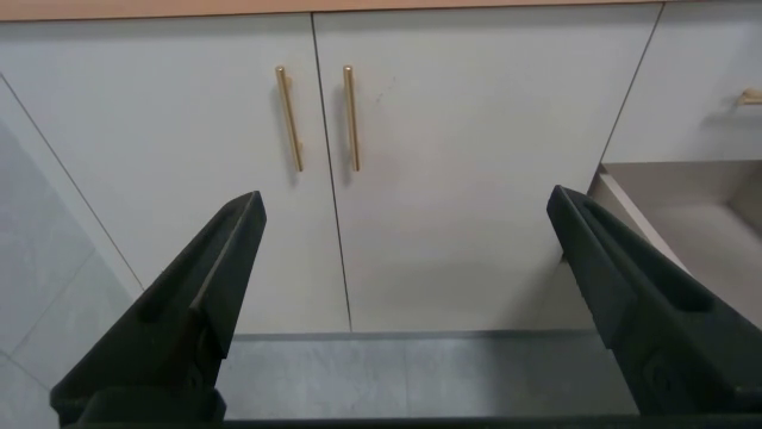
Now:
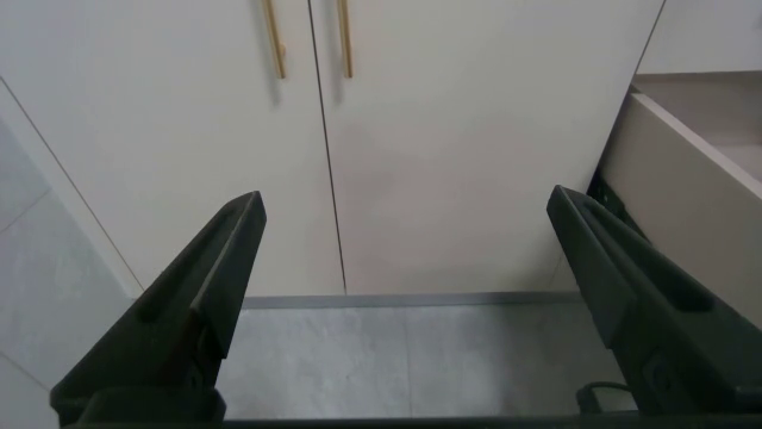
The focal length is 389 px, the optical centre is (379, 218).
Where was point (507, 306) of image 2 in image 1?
[498, 340]
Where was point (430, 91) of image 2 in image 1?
[426, 175]
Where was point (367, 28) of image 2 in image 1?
[372, 130]
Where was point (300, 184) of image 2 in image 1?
[313, 245]
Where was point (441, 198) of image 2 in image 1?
[436, 256]
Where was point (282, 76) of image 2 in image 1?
[300, 169]
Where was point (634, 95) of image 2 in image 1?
[601, 176]
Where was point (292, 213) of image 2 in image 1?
[305, 268]
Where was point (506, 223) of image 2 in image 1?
[494, 275]
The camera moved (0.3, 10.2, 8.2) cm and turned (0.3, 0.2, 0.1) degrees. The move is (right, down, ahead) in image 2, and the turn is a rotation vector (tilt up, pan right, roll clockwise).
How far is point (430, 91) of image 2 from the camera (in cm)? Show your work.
In image 1: (426, 175)
Lens distortion: small
Without the rotation = (426, 175) rotated by (-0.3, -0.2, -0.1) degrees = (425, 177)
Disparity in y = 177 − 91 = 86 px
Pixels from centre = 177 − 218 = -41 px
Depth = (focal length × move down − pixels from centre × move ahead) / disparity = (389 × 10.2 − (-41) × 8.2) / 86 = (3967.8 − (-336.2)) / 86 = 4304 / 86 = 50.0 cm
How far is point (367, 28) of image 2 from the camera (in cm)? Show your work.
In image 1: (372, 130)
Lens distortion: small
Without the rotation = (372, 130) rotated by (-0.3, -0.2, -0.1) degrees = (370, 132)
Disparity in y = 132 − 28 = 104 px
Pixels from centre = 132 − 218 = -86 px
Depth = (focal length × move down − pixels from centre × move ahead) / disparity = (389 × 10.2 − (-86) × 8.2) / 104 = (3967.8 − (-705.2)) / 104 = 4673 / 104 = 44.9 cm
